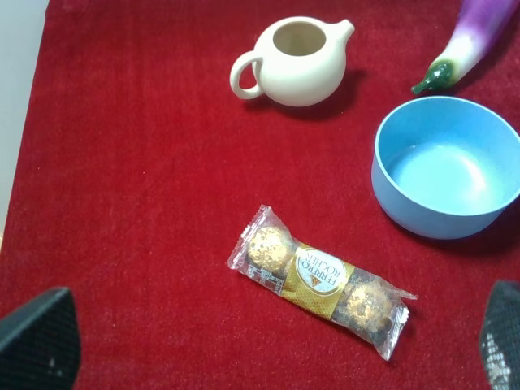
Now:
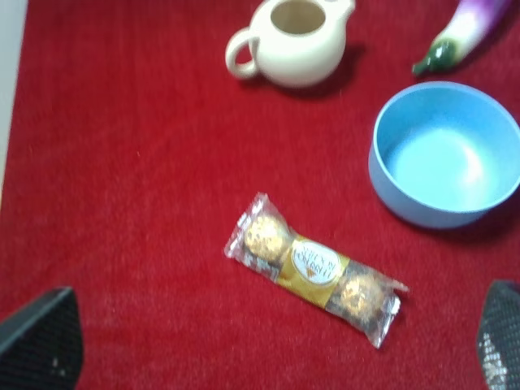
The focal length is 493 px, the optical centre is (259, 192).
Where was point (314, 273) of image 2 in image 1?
[318, 280]
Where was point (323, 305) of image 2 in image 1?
[329, 315]
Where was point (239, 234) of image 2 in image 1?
[243, 246]
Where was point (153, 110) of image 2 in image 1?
[159, 131]
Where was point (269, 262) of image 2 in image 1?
[273, 272]
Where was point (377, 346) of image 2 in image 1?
[387, 359]
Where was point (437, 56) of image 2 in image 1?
[436, 75]
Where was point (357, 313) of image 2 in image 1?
[364, 322]
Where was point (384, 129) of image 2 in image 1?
[386, 143]
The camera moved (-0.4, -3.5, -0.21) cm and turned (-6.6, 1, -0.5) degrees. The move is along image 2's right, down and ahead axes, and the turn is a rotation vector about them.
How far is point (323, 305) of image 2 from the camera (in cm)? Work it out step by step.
In image 1: (329, 315)
Lens distortion: small
Corrected for the turn = (329, 315) rotated by (6.6, -1, 0.5) degrees = (318, 256)
Parallax in y = 256 − 305 = -49 px
Pixels from centre = 256 − 192 = 64 px
Depth = (focal length × move down − pixels from centre × move ahead) / parallax = (493 × (-3.5) − 64 × (-0.21)) / (-49) = (-1725.5 − (-13.44)) / (-49) = -1712.06 / (-49) = 34.9 cm
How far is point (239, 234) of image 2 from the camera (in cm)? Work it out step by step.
In image 1: (243, 246)
Lens distortion: small
Corrected for the turn = (243, 246) rotated by (6.6, -1, 0.5) degrees = (234, 189)
Parallax in y = 189 − 234 = -45 px
Pixels from centre = 189 − 192 = -3 px
Depth = (focal length × move down − pixels from centre × move ahead) / parallax = (493 × (-3.5) − (-3) × (-0.21)) / (-45) = (-1725.5 − 0.63) / (-45) = -1726.13 / (-45) = 38.4 cm
